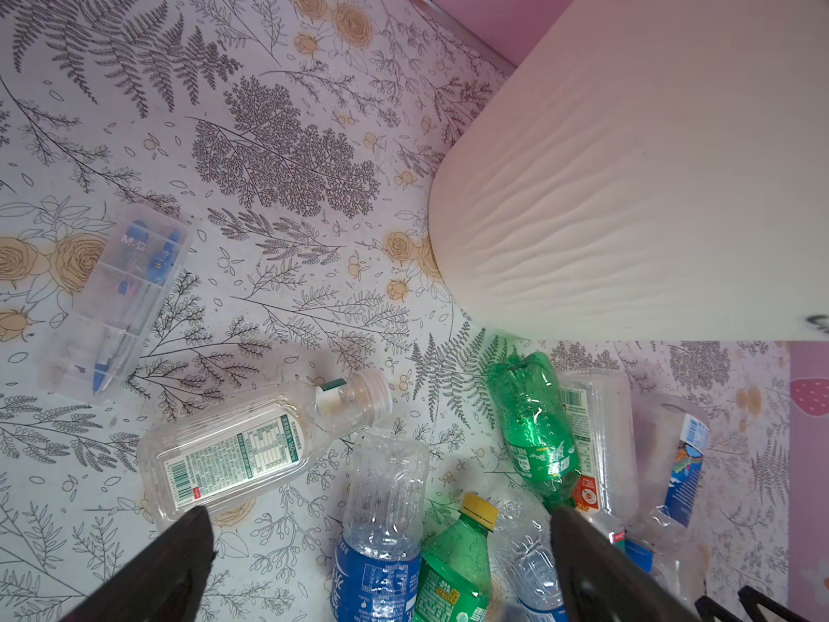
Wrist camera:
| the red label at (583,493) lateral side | Right |
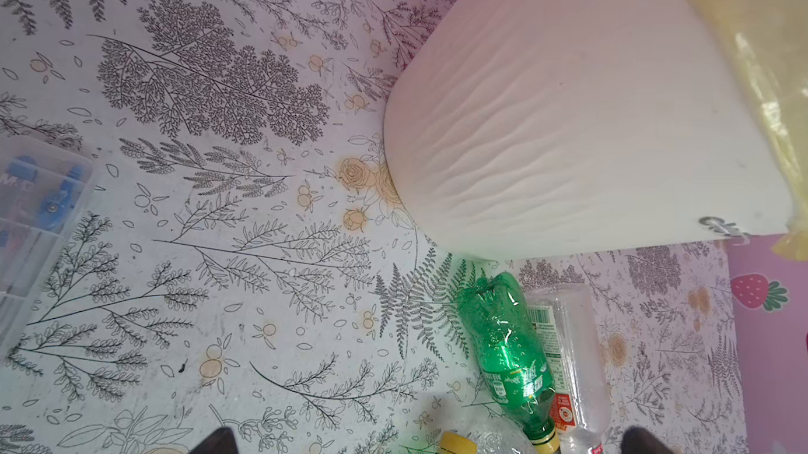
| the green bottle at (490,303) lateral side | Right |
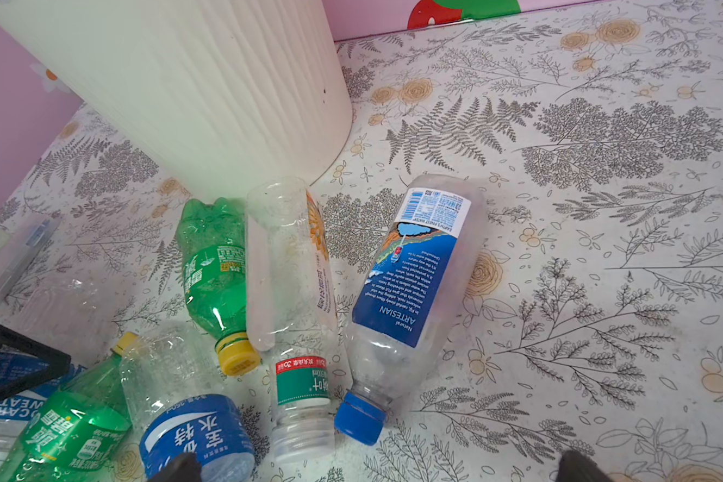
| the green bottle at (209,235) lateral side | Left |
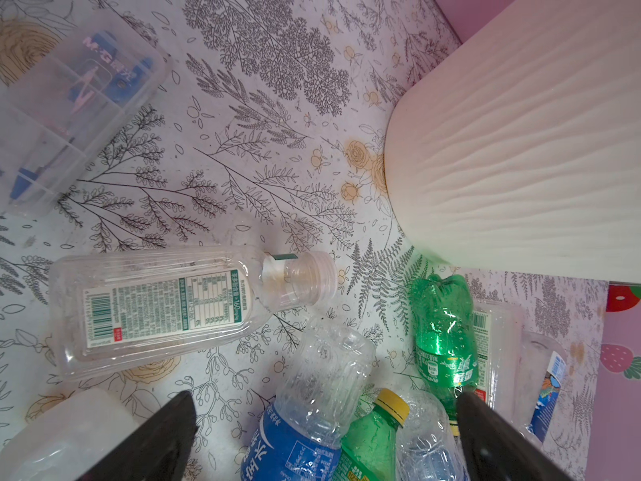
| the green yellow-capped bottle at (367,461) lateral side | Right |
